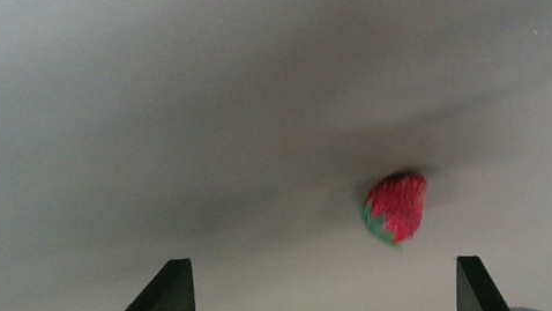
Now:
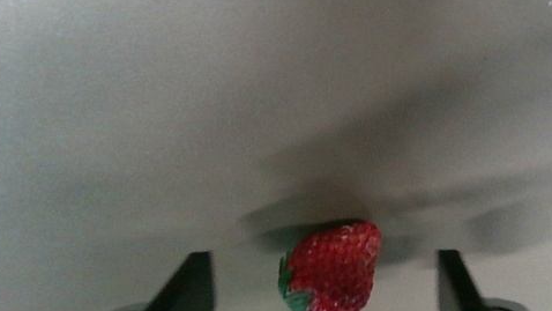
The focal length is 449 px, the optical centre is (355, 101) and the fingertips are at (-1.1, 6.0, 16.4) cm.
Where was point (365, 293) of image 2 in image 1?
[418, 219]
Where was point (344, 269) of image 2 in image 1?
[405, 204]
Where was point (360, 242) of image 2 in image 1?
[414, 186]
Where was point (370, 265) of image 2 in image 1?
[421, 201]
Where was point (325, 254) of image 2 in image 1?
[391, 195]
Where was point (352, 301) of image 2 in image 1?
[410, 224]
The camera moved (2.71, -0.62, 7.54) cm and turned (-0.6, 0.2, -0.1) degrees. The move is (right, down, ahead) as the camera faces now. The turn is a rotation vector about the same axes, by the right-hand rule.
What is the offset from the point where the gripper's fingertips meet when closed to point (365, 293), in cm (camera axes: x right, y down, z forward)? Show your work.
Same point in image 1: (418, 219)
Lens distortion: small
Corrected for the turn = (418, 219) rotated by (0.6, -0.2, 0.1) degrees = (416, 214)
Parallax in y = 214 − 293 = -79 px
Pixels from centre = 214 − 101 = 113 px
Depth = (focal length × move down − pixels from centre × move ahead) ÷ parallax = (449 × (-0.62) − 113 × 7.54) ÷ (-79) = (-278.38 − 852.02) ÷ (-79) = -1130.4 ÷ (-79) = 14.3 cm
Right of the camera = (x − centre x) × depth ÷ focal length = (365 − 355) × 14.3 ÷ 449 = 0.3 cm
Down from the camera = (y − centre y) × depth ÷ focal length = (293 − 101) × 14.3 ÷ 449 = 6.1 cm
From the fingertips = (right, down, depth) − fingertips = (0.3, 6.1, 14.3) − (-1.1, 6.0, 16.4) = (1.4, 0.1, -2.1) cm
Would closing now pinch that exact spot? yes
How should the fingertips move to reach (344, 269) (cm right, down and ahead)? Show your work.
Same point in image 1: (405, 204)
Lens distortion: small
Corrected for the turn = (405, 204) rotated by (0.6, -0.2, 0.1) degrees = (403, 199)
Parallax in y = 199 − 269 = -70 px
Pixels from centre = 199 − 101 = 98 px
Depth = (focal length × move down − pixels from centre × move ahead) ÷ parallax = (449 × (-0.62) − 98 × 7.54) ÷ (-70) = (-278.38 − 738.92) ÷ (-70) = -1017.3 ÷ (-70) = 14.5 cm
Right of the camera = (x − centre x) × depth ÷ focal length = (344 − 355) × 14.5 ÷ 449 = -0.4 cm
Down from the camera = (y − centre y) × depth ÷ focal length = (269 − 101) × 14.5 ÷ 449 = 5.4 cm
From the fingertips = (right, down, depth) − fingertips = (-0.4, 5.4, 14.5) − (-1.1, 6.0, 16.4) = (0.7, -0.6, -1.9) cm
Would closing now pinch that exact spot? yes
